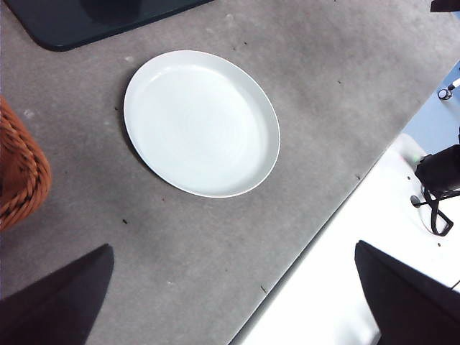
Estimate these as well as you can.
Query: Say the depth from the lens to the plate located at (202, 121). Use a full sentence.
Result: From the lens, the plate located at (202, 121) is about 0.387 m away.
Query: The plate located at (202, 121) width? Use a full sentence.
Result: The real-world width of the plate located at (202, 121) is close to 0.188 m.
